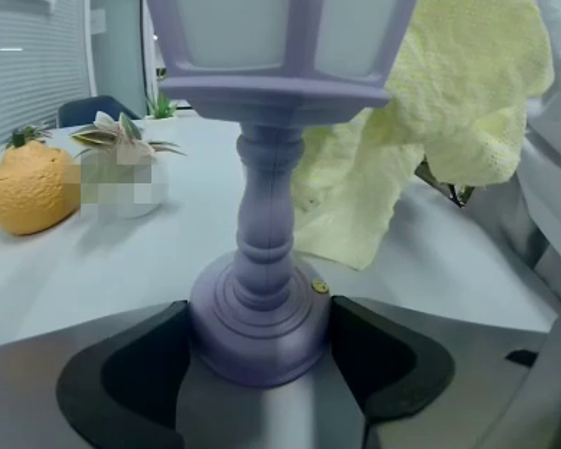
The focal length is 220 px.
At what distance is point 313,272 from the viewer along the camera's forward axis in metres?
0.130

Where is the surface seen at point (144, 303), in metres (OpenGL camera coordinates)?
(-0.077, -0.048, -0.110)

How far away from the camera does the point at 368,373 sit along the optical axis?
69 millimetres

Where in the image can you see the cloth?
(436, 103)

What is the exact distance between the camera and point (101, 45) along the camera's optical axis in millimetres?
1053

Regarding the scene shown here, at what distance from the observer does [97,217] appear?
0.159m

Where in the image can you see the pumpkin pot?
(33, 186)

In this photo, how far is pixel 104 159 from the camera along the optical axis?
121 millimetres

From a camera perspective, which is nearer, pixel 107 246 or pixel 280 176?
pixel 280 176

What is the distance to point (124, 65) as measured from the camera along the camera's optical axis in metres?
1.265

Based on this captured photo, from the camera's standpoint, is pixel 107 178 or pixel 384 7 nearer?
pixel 384 7

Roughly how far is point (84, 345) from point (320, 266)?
0.447 ft

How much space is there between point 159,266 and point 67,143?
46.1cm

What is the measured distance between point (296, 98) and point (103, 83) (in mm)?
2233

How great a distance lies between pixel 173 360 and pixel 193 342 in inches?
1.48

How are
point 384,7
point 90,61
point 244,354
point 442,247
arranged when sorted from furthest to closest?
point 90,61, point 442,247, point 244,354, point 384,7

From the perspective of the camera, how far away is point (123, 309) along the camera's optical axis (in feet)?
0.341

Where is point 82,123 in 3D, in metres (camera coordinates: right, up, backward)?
(-0.745, 0.359, -0.572)

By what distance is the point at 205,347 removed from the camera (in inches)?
4.09
